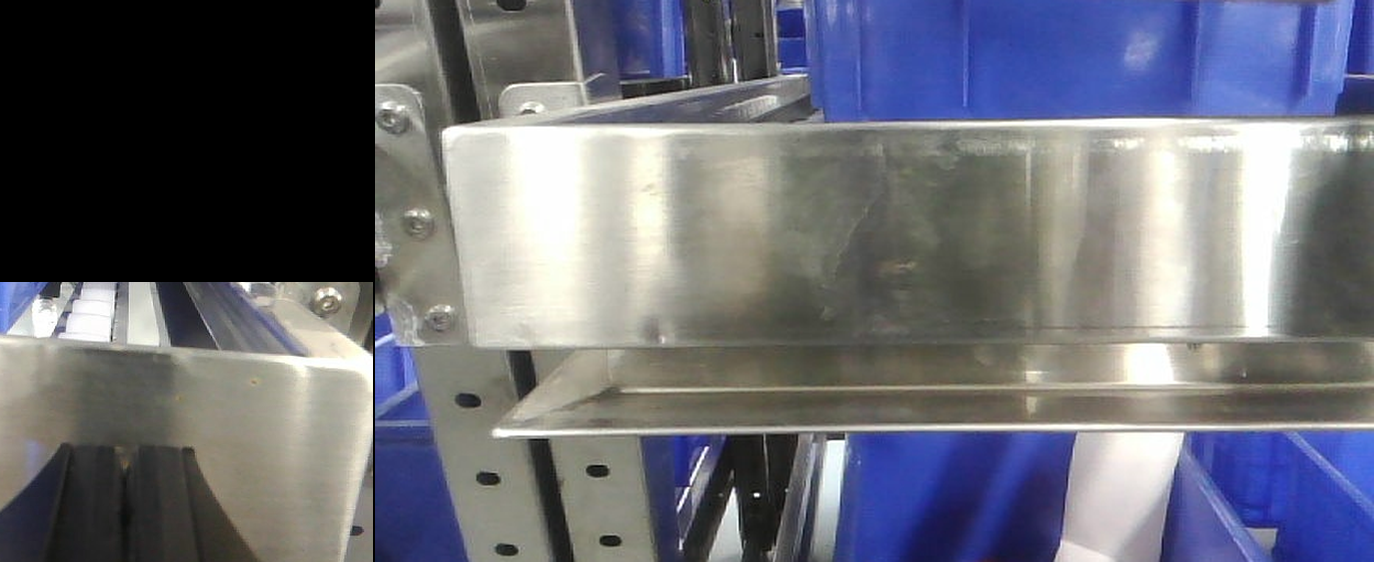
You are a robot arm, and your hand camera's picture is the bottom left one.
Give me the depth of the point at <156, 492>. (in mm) Approximately 92 millimeters.
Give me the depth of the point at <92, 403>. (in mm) Approximately 104 millimeters.
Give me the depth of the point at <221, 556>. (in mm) Approximately 80 millimeters.
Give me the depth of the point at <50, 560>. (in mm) Approximately 73 millimeters.
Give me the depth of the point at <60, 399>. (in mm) Approximately 104 millimeters.
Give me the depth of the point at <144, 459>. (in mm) Approximately 102 millimeters.
